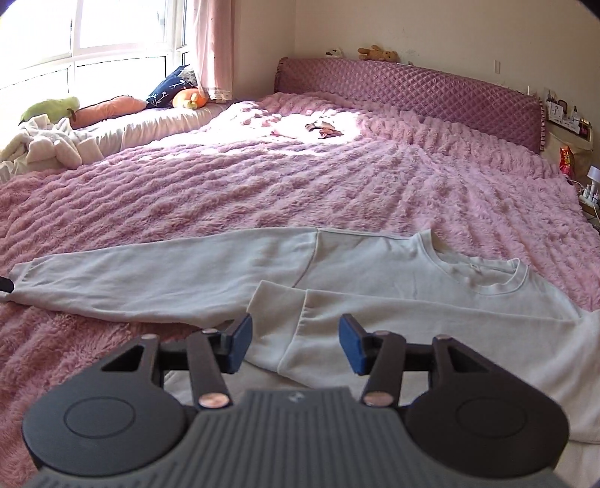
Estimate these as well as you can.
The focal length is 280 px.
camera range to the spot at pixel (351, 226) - 468 millimeters
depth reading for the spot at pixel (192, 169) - 704 millimeters
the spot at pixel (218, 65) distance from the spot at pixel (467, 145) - 1468 millimeters
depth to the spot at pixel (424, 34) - 1471 millimeters
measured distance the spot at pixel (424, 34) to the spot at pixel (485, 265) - 2104 millimeters
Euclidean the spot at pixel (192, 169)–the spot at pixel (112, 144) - 624 millimeters
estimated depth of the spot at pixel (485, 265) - 369 millimeters
